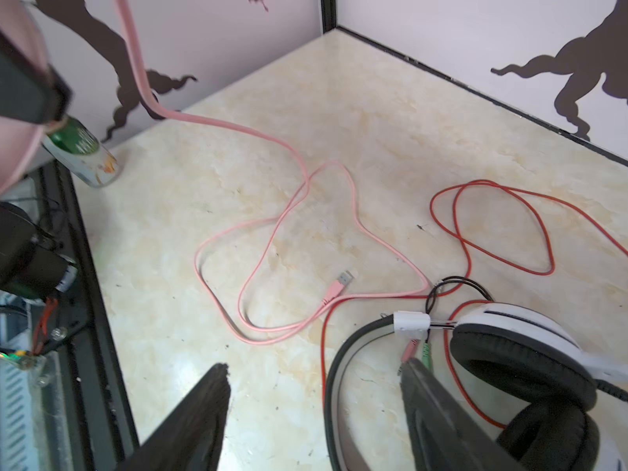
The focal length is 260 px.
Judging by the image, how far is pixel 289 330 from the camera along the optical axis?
0.33 m

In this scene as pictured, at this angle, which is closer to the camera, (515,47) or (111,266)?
(111,266)

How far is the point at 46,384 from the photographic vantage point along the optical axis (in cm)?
32.8

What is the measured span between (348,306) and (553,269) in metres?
0.25

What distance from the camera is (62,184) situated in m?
0.51

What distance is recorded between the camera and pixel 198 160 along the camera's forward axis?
1.636 ft

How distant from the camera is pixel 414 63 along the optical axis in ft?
1.95

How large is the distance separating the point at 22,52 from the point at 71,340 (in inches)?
15.20

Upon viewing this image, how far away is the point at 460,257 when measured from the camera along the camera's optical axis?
347 mm

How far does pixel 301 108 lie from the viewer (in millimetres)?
539

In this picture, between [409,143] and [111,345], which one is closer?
[111,345]

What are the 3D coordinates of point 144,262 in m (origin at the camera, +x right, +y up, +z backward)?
(-0.257, -0.037, -0.403)

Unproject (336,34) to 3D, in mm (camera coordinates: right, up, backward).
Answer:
(59, 498, -675)

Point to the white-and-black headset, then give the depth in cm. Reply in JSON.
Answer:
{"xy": [520, 346], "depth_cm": 20.7}

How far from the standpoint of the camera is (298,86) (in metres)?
0.58

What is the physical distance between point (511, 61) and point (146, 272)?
698 mm

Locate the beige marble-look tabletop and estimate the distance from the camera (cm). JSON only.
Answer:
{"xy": [397, 122], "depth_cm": 48.4}

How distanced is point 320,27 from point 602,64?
627mm

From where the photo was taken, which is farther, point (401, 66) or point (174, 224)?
point (401, 66)
